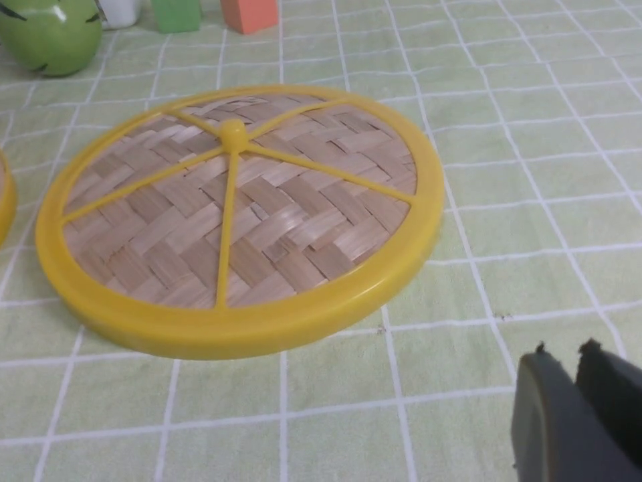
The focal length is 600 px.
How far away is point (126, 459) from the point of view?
0.247m

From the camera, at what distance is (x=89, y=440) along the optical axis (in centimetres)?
25.4

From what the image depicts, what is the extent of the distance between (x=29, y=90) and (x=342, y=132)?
27.5 cm

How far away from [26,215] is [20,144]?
8.4 cm

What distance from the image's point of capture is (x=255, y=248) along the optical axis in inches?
11.70

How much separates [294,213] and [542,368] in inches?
8.52

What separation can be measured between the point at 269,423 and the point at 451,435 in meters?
0.074

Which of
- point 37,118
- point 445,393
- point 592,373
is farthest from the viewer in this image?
point 37,118

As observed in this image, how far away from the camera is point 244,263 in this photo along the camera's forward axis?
29.2 cm

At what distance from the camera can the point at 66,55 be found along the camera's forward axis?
0.472m

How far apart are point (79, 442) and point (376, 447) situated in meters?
0.124

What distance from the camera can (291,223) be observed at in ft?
1.013

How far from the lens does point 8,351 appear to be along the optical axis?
29.2cm

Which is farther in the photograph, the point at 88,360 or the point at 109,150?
the point at 109,150

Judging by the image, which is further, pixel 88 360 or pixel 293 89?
pixel 293 89

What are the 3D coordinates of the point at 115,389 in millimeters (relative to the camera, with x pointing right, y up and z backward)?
(-92, -67, -272)

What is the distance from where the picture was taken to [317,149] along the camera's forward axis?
0.353 meters

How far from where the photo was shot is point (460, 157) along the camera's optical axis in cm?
37.5

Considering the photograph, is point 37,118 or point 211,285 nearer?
point 211,285

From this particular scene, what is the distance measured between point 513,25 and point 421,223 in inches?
10.78

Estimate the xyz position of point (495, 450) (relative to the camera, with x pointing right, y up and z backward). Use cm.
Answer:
(6.8, -8.2, -23.8)

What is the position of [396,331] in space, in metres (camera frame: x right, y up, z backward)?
(0.035, -0.042, -0.282)

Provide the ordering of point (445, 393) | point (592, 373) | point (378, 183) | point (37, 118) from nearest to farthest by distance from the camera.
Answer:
1. point (592, 373)
2. point (445, 393)
3. point (378, 183)
4. point (37, 118)
